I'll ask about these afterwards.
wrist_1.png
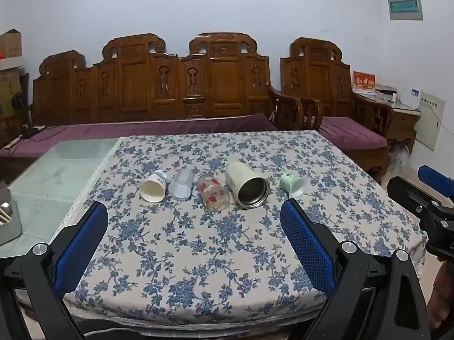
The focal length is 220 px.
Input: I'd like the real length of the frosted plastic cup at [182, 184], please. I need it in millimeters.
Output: Best guess, 87 mm.
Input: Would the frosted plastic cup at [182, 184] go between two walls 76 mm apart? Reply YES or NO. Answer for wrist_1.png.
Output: YES.
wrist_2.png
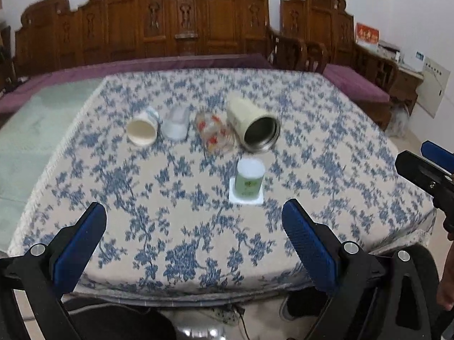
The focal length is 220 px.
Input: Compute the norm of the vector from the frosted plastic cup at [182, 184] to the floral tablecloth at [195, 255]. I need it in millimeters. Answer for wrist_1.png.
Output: Somewhere around 213 mm.
